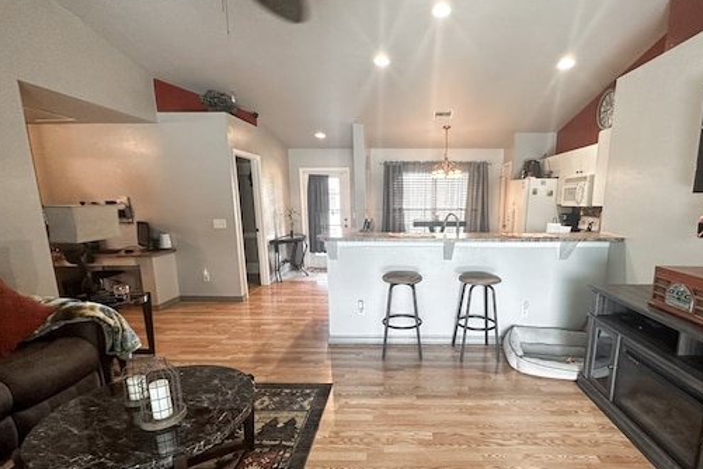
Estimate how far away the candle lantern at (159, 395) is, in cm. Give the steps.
Endpoints: (159, 360), (159, 430)
Physical span ≈ 29.5 cm
Apparent span = 430 - 360 = 70 px
Focal length ≈ 350 px
Distance from the camera = focal length * physical span / apparent span = 350 * 29.5 / 70 = 147.5 cm
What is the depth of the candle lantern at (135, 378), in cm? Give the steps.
Endpoints: (144, 355), (127, 406)
Physical span ≈ 24.4 cm
Apparent span = sqrt((144 - 127)^2 + (406 - 355)^2) = 54 px
Distance from the camera = focal length * physical span / apparent span = 350 * 24.4 / 54 = 158.1 cm
